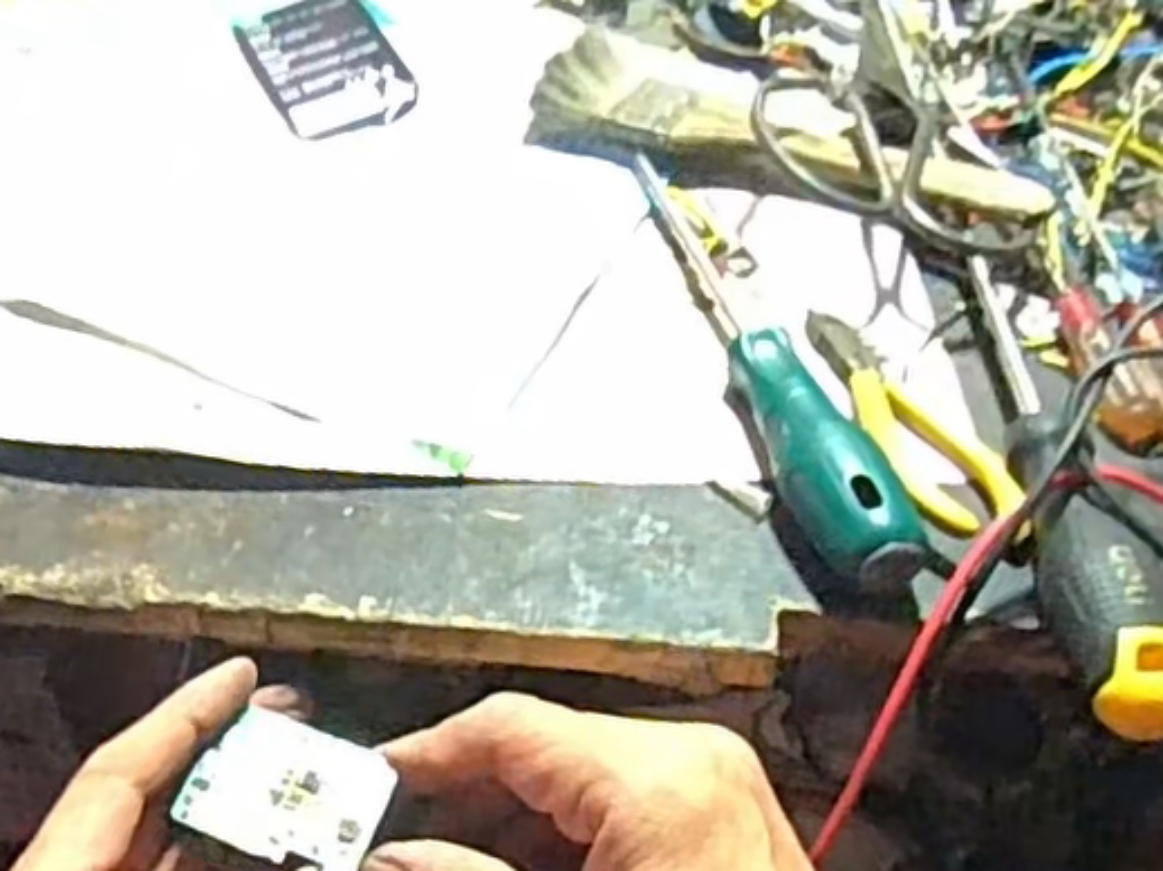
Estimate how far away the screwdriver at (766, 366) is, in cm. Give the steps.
Edge pixels: (630, 162), (910, 584)
Real span across the line of sight ≈ 16.1 cm
Span in the image = sqrt((910 - 630)^2 + (584 - 162)^2) = 506 px
Focal length ≈ 1310 px
Distance from the camera = focal length * real span / span in the image = 1310 * 16.1 / 506 = 41.7 cm
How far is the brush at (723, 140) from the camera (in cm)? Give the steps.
Edge pixels: (536, 83), (1052, 197)
Real span across the line of sight ≈ 19.6 cm
Span in the image = sqrt((1052 - 536)^2 + (197 - 83)^2) = 528 px
Distance from the camera = focal length * real span / span in the image = 1310 * 19.6 / 528 = 48.6 cm
